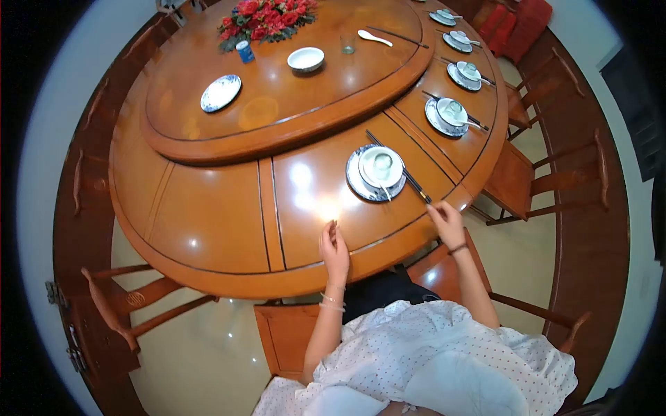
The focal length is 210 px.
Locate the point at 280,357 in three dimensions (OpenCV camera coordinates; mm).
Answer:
(-298, 675, 789)

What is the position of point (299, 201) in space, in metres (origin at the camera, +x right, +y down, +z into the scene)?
(-0.620, -0.152, 2.873)

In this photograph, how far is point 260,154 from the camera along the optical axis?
57.4 centimetres

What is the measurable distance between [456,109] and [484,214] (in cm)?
101.7

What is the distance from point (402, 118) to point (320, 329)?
0.628m

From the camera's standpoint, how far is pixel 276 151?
0.578m

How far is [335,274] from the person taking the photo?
1.406ft

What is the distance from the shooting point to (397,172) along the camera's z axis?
52.4cm

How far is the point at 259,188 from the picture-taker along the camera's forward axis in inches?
22.44

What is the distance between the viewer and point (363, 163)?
536mm

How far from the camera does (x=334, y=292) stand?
1.375ft

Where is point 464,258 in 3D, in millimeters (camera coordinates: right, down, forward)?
(228, 87, 352)

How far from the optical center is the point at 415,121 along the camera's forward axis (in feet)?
2.031

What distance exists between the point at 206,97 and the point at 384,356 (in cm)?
86.3

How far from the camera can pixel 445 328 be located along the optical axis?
206mm
